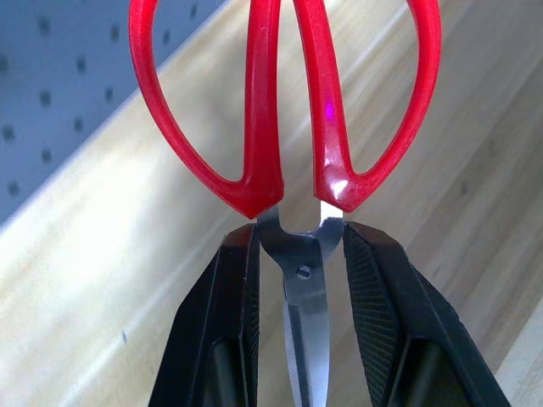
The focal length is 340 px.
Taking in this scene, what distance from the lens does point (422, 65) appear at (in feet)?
0.291

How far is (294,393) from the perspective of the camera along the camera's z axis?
10.0cm

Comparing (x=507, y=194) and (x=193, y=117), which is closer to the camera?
(x=507, y=194)

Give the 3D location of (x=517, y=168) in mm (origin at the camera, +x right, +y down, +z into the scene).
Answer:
(130, -20, 174)

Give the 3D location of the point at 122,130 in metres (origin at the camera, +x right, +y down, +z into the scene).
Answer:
(-0.094, -0.048, 0.212)

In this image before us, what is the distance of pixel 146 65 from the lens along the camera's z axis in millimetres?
89

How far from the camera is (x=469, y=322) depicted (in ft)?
0.509

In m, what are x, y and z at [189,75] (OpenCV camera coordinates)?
(-0.053, -0.087, 0.220)

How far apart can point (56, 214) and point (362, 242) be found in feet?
0.631

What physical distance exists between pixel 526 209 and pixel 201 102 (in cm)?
19.1

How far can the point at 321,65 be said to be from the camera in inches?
3.38

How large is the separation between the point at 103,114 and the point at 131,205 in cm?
5.8

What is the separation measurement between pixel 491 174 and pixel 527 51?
0.082m

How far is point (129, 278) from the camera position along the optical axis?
0.183 meters

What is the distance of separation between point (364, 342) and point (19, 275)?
20.2 centimetres

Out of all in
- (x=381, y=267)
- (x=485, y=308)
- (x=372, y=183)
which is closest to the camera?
(x=381, y=267)

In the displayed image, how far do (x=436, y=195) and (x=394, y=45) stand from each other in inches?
3.92

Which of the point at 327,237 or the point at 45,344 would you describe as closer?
the point at 327,237

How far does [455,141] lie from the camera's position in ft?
0.599

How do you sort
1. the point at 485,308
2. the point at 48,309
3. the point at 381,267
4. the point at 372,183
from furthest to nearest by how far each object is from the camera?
the point at 48,309 > the point at 485,308 > the point at 372,183 > the point at 381,267

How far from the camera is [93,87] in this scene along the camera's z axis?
7.25 inches

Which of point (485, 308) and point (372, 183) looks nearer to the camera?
point (372, 183)

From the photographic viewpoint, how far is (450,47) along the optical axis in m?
0.200
